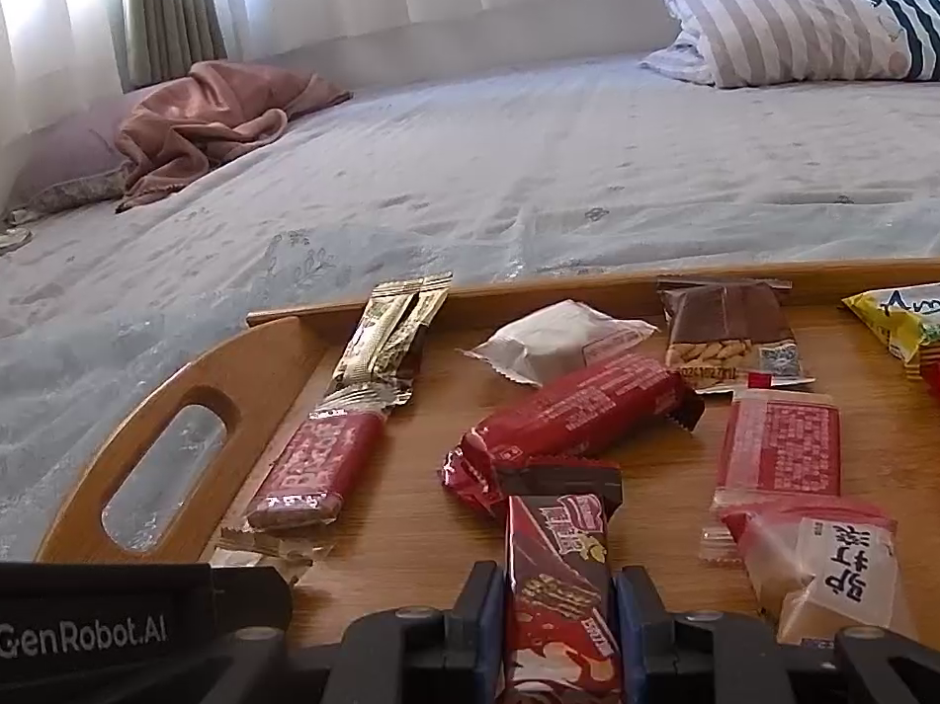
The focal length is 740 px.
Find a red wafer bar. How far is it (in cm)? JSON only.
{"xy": [577, 416], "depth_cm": 21.8}
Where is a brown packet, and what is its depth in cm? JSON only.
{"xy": [730, 331], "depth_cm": 26.2}
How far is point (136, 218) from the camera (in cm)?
72.2
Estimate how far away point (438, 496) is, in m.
0.221
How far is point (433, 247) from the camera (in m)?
0.412
